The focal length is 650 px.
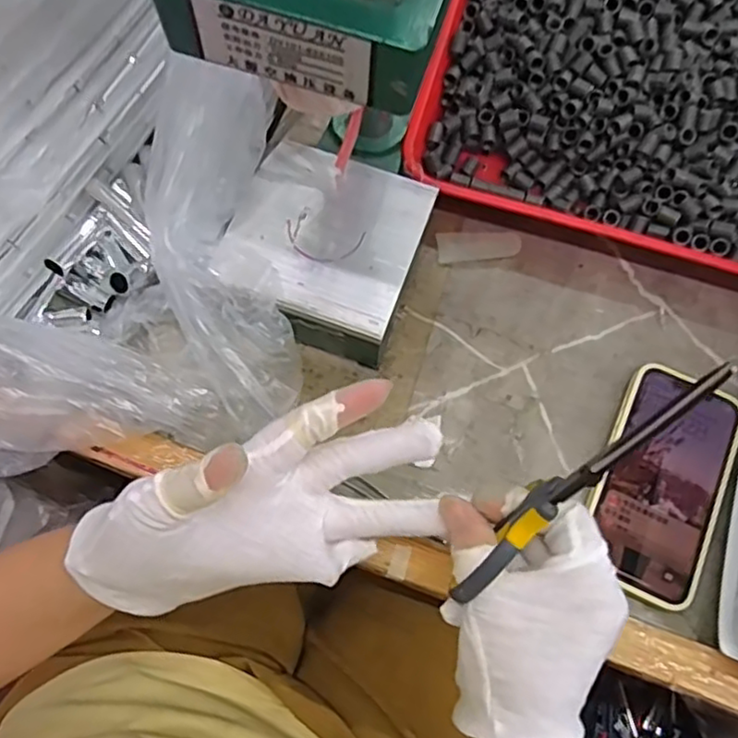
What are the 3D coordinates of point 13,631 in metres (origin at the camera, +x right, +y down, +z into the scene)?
(-0.173, 0.127, 0.308)

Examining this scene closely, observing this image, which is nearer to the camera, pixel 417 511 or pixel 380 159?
pixel 417 511

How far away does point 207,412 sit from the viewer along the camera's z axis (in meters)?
0.382

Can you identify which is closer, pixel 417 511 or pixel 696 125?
pixel 417 511

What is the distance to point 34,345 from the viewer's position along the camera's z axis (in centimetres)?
34.9

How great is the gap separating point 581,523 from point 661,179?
28.6 centimetres

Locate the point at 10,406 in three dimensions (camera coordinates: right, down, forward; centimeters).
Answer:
(-20.3, 2.1, 36.2)

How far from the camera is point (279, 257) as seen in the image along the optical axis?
41.8 cm

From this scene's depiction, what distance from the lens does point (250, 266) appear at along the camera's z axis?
1.343ft

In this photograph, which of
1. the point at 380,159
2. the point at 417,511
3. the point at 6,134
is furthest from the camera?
the point at 380,159

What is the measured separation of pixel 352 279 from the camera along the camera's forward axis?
16.41 inches

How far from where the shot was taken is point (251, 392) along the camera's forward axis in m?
0.401

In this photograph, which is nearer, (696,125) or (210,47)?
(210,47)

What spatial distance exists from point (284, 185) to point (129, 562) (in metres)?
0.269

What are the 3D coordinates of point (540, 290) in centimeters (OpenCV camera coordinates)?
(12.6, -5.7, 48.2)

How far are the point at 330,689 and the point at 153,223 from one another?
1.095ft

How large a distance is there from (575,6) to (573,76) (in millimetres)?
53

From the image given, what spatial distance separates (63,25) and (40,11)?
0.91 inches

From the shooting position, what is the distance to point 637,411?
0.439 meters

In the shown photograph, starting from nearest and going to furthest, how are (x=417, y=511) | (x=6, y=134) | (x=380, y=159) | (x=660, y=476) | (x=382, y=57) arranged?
(x=382, y=57) < (x=417, y=511) < (x=6, y=134) < (x=660, y=476) < (x=380, y=159)

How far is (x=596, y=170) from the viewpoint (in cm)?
48.9

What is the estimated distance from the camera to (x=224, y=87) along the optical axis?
36.9 centimetres

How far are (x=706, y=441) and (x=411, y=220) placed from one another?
0.243m
